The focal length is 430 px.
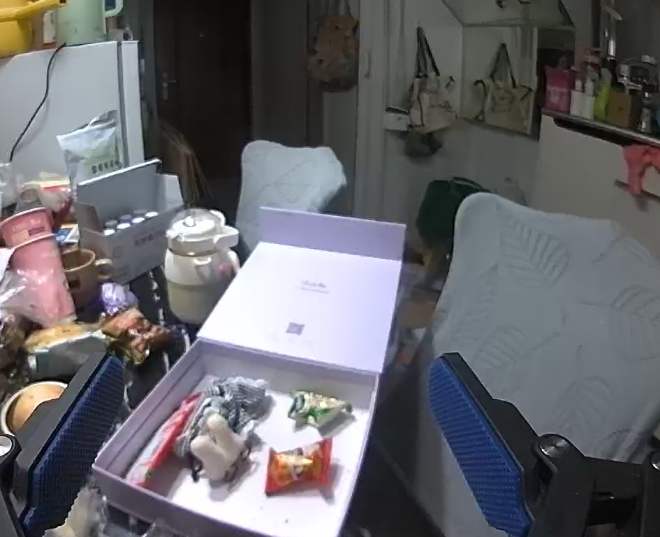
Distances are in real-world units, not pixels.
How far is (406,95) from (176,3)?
250.8cm

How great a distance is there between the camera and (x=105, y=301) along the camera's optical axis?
594 millimetres

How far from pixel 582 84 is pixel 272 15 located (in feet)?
9.16

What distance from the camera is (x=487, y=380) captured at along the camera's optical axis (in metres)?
0.58

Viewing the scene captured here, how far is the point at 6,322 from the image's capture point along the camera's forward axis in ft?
1.41

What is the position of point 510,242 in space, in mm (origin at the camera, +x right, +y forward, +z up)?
(266, 593, 34)

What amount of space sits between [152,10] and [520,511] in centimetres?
405.8

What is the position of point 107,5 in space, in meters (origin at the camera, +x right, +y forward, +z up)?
(-0.577, 0.876, 0.699)

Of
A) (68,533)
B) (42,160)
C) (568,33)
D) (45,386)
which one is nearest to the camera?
(68,533)

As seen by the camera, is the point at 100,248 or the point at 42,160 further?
the point at 42,160

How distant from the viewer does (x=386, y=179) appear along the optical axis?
217.2 cm

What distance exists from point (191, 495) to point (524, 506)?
373 millimetres

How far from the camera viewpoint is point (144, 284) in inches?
28.08

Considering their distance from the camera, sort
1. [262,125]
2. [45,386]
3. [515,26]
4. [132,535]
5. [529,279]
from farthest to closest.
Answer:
[262,125] > [515,26] > [529,279] > [45,386] > [132,535]

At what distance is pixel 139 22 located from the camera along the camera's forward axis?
118.84 inches

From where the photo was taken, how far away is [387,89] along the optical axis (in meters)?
1.96

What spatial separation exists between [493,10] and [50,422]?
2.66 metres

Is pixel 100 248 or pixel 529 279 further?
pixel 100 248

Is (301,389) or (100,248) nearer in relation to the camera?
(301,389)

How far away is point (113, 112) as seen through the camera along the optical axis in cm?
76.8

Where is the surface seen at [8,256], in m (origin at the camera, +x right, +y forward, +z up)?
(-0.442, 0.476, 0.008)

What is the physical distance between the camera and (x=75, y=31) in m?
0.83

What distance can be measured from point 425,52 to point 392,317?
1.87 m
